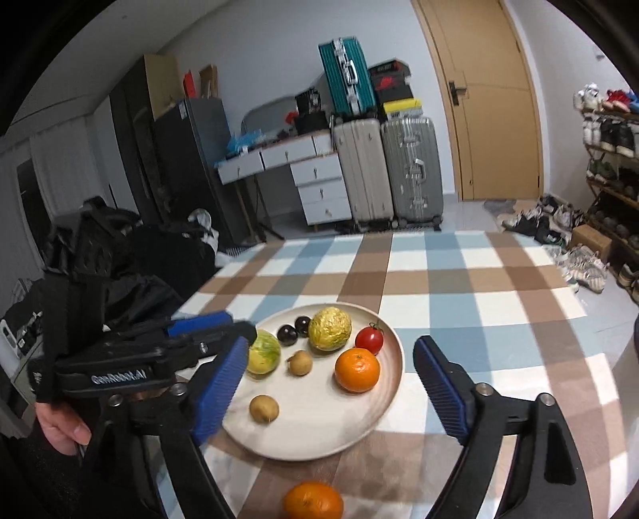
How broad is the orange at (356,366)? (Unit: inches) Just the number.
1.6

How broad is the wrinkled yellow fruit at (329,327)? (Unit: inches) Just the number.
1.7

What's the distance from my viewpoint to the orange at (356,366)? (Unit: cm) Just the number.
20.2

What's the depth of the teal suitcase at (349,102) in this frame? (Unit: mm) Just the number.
1316

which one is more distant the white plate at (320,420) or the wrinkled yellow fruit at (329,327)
wrinkled yellow fruit

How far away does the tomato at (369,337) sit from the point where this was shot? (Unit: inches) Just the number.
9.3

